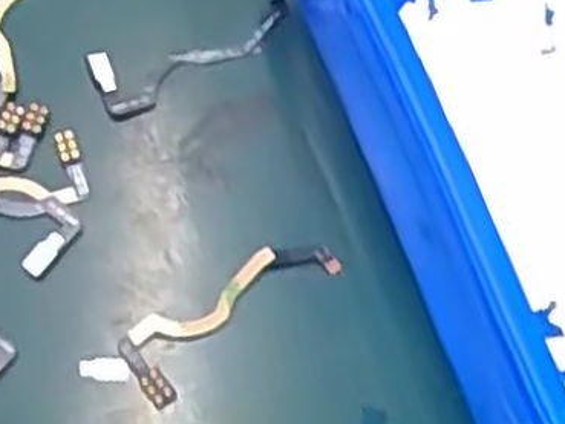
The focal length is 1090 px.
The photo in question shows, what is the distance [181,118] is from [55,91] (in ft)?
0.105

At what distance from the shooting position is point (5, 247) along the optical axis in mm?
253

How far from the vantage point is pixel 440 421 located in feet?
0.813

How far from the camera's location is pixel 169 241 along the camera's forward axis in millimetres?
258

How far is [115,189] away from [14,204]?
0.025 m

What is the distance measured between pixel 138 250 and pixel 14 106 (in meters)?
0.048

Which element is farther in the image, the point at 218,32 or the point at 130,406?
the point at 218,32

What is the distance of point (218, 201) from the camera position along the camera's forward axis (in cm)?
26.3

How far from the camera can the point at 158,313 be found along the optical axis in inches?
9.84

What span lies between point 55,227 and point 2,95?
0.038 meters

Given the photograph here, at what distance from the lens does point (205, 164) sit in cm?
26.7

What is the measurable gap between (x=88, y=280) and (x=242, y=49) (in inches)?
2.83

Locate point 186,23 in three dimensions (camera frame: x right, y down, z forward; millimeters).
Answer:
(-25, -48, 277)

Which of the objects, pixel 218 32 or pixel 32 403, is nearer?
pixel 32 403

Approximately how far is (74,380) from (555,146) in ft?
0.410

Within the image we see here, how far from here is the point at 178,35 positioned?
0.276 m

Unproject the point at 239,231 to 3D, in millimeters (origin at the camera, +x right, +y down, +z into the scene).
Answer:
(-10, 5, 259)

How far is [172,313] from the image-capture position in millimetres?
251

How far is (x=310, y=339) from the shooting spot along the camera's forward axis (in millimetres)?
252

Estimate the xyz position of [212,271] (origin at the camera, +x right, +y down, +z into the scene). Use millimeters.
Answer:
(-17, 14, 255)
